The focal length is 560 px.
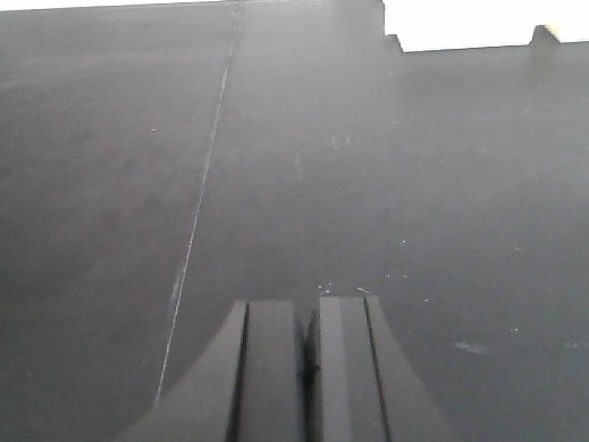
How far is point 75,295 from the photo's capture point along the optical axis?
0.318 meters

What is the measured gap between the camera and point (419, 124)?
0.446 metres

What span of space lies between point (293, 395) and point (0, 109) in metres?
0.511

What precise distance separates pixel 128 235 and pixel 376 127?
0.209 meters

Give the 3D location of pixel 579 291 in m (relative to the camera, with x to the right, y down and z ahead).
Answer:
(0.151, 0.037, 0.299)

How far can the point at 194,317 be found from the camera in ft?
0.988

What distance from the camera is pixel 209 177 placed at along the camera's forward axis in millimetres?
405

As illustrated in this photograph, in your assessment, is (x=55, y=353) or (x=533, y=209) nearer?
(x=55, y=353)

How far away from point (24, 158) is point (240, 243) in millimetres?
209

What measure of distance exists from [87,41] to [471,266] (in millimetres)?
509

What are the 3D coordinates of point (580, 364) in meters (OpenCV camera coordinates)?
(0.133, 0.066, 0.264)

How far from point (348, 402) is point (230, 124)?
400 mm

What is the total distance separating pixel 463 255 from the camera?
326mm

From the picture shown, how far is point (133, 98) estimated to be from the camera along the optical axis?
1.686ft

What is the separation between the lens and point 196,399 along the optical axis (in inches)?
3.33

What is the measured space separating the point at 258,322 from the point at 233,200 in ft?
0.920

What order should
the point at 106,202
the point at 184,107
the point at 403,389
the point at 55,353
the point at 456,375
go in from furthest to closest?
the point at 184,107
the point at 106,202
the point at 55,353
the point at 456,375
the point at 403,389

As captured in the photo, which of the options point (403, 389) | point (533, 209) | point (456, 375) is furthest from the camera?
point (533, 209)

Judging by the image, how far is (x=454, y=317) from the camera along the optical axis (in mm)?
290

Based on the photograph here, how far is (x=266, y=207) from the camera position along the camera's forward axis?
0.373 metres

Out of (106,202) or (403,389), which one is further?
(106,202)

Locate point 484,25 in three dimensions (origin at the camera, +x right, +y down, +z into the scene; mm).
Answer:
(186, -192, 541)
